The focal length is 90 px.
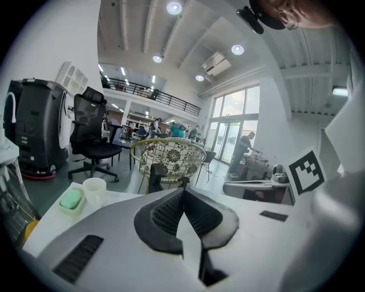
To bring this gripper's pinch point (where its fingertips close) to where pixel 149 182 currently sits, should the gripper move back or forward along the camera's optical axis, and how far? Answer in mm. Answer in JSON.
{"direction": "forward", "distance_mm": 156}

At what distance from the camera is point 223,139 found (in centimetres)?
443.8

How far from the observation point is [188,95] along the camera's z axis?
18.061 ft

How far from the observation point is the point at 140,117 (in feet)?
16.149

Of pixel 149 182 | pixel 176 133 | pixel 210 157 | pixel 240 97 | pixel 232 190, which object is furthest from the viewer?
pixel 240 97

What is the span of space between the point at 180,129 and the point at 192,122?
3.473m

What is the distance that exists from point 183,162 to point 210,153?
1.253 metres

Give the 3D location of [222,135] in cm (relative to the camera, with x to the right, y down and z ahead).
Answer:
(221.8, -56.0, 458.8)

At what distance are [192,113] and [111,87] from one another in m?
5.699

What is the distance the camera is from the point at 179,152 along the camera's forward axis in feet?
1.409

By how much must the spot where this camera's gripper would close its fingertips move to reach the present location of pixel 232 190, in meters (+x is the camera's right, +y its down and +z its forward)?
(0.083, 0.029, 0.023)

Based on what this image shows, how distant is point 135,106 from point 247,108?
6.285 m

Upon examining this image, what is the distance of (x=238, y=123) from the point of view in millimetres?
3810

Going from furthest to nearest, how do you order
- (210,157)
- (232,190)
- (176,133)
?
(176,133) → (210,157) → (232,190)

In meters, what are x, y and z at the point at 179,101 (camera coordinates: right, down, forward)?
(-0.204, -3.018, 5.476)

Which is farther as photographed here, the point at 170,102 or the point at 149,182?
the point at 170,102

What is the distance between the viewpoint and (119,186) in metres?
0.864

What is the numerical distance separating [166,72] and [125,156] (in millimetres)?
5545

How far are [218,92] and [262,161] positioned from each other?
4663 millimetres

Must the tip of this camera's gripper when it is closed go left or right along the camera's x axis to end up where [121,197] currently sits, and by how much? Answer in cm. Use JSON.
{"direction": "left", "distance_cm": 24.8}

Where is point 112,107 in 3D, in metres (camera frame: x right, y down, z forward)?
(-4.495, -2.462, 4.314)

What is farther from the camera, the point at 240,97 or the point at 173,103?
the point at 173,103

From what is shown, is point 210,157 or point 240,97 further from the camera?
point 240,97

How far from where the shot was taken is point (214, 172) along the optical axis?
102.69 inches

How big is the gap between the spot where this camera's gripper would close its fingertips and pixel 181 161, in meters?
0.357

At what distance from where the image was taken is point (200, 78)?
4396 millimetres

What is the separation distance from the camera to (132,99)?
4.313 metres
